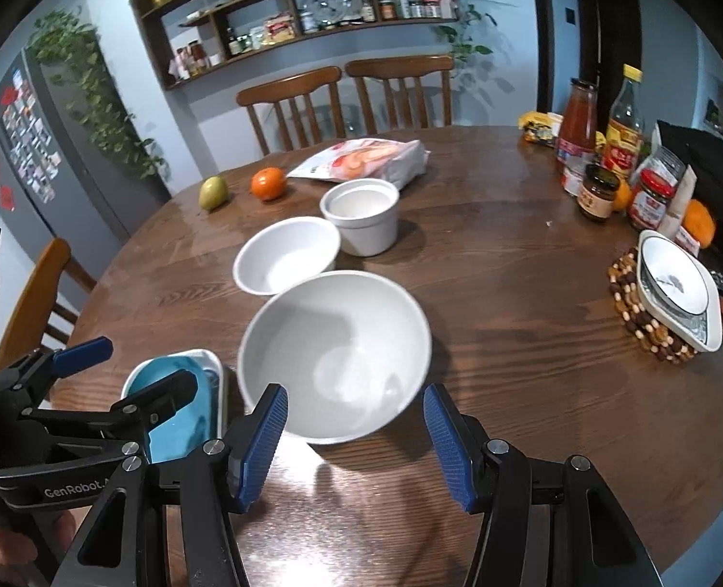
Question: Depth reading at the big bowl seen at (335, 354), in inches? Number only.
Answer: 10.1

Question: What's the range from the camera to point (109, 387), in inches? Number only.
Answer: 11.0

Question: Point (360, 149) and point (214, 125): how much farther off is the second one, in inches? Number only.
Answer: 29.9

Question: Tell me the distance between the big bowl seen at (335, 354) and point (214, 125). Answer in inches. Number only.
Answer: 58.8

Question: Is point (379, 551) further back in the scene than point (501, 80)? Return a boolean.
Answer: False

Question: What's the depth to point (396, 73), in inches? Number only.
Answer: 37.4

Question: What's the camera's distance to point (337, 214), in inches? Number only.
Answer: 13.3

